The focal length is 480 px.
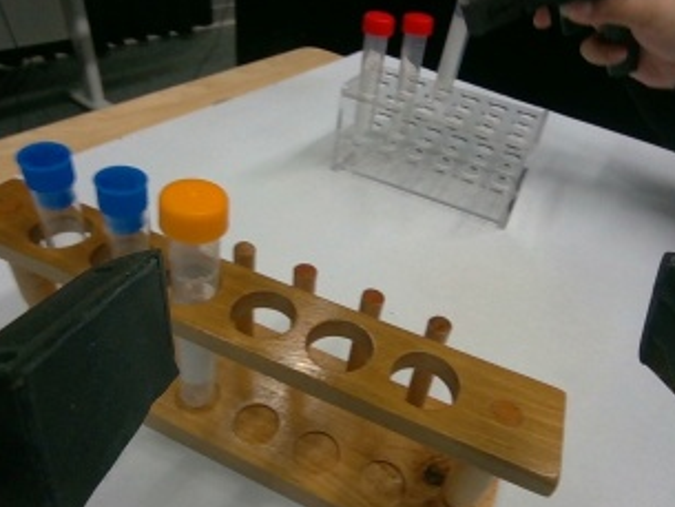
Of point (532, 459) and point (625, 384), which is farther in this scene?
point (625, 384)

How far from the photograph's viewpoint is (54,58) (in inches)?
80.29

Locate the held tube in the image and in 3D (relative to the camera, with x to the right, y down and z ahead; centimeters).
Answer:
(452, 52), at (9.1, -16.0, 37.5)

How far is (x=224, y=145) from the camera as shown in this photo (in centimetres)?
43.2

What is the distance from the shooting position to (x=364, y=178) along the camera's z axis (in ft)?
1.353

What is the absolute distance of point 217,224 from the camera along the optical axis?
0.151 m

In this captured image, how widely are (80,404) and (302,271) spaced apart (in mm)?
142

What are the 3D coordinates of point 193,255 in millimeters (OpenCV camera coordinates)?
(-46, 1, 155)

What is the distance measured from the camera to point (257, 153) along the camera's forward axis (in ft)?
1.394

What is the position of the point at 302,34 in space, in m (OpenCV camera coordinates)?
(-0.110, -0.692, 1.516)

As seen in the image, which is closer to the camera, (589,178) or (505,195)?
(505,195)

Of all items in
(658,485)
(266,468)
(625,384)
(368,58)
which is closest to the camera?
(266,468)

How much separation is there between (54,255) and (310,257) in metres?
0.169

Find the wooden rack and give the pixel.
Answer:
(339, 344)

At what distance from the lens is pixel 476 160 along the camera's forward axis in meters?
0.356

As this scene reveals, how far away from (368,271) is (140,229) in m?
0.176

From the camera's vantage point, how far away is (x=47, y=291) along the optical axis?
0.223 meters

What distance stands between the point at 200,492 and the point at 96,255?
0.347ft

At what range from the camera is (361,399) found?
0.147m
